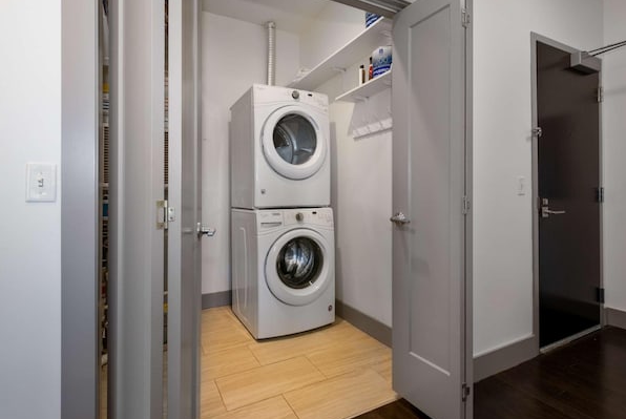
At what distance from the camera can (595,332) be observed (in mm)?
2321

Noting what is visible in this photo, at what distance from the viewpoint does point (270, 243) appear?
214cm

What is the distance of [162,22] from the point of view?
0.81m

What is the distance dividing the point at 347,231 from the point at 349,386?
1.18 metres

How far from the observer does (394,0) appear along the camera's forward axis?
142cm

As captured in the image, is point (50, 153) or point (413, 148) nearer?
point (50, 153)

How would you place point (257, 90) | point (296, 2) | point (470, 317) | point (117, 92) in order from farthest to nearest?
point (296, 2), point (257, 90), point (470, 317), point (117, 92)

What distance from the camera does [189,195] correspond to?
3.34ft

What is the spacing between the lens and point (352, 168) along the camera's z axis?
2.46 metres

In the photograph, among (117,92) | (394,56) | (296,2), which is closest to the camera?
(117,92)

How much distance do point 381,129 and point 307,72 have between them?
0.98 m

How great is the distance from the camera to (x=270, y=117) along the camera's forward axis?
2.16 meters

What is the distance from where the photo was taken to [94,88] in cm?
82

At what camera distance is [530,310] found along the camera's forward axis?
1.96m

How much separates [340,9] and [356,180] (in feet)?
4.52

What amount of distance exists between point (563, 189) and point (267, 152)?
83.2 inches

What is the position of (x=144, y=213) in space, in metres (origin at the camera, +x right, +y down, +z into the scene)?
(-0.47, 0.01, 0.84)

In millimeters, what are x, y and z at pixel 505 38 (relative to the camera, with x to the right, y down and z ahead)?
(1154, -1026, 1810)

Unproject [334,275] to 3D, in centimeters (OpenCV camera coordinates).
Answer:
(17, 52, 241)

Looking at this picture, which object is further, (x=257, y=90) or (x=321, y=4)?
(x=321, y=4)

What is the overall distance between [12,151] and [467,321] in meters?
1.62

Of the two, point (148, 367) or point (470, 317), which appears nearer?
point (148, 367)

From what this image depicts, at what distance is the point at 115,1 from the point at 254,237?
5.10 feet
